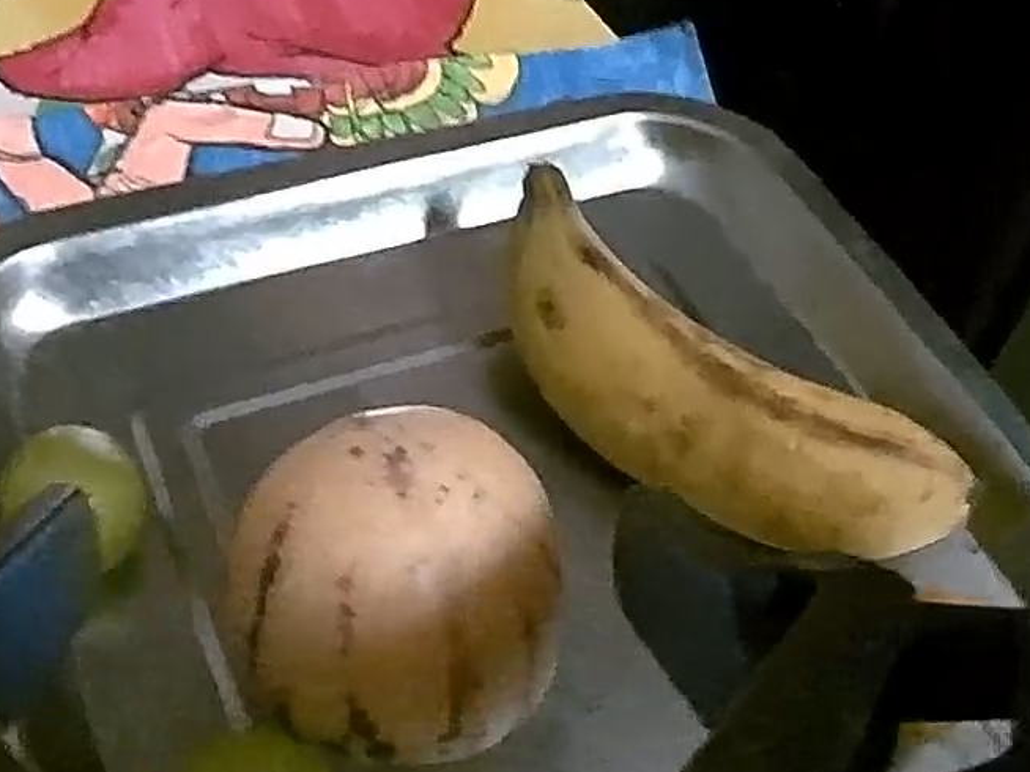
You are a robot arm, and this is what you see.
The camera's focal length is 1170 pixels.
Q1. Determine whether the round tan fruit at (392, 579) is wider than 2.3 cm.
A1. yes

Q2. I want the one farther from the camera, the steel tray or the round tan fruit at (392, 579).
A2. steel tray

